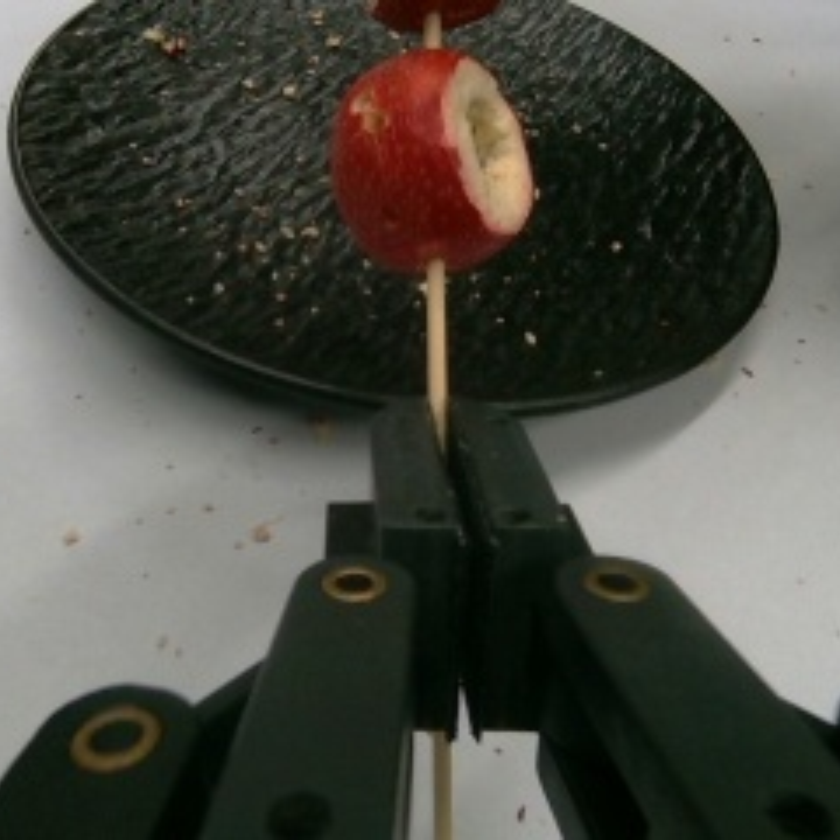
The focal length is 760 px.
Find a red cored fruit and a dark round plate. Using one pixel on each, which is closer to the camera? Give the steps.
Red cored fruit: at (428, 162), depth ≈ 8.3 cm
Dark round plate: at (166, 134), depth ≈ 20.9 cm
Comparison: 8.3 < 20.9
Closer: red cored fruit
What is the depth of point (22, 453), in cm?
15.8
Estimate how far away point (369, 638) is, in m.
0.06
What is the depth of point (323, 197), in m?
0.21
